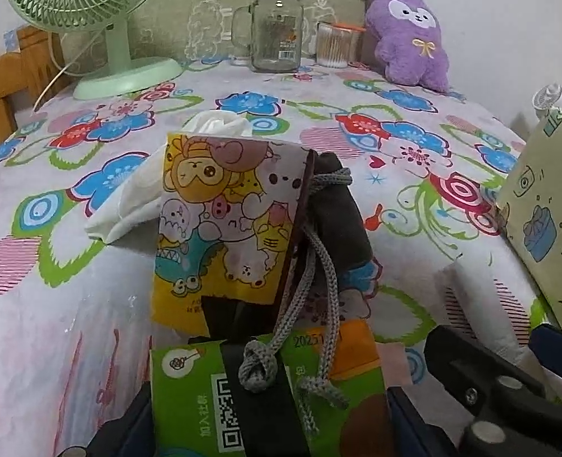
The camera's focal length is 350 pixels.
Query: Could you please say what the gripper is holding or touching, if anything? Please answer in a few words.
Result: A green printed pack
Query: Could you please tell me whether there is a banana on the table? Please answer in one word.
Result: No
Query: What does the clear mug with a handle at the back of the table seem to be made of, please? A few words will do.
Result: Clear glass
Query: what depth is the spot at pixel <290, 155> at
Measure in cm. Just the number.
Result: 11.2
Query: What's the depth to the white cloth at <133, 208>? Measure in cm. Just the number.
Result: 16.4
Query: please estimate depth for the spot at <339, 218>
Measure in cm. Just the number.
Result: 13.4
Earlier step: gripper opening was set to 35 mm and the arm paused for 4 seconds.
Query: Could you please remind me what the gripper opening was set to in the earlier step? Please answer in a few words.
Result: 35 mm
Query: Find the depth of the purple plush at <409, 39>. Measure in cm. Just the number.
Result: 48.1
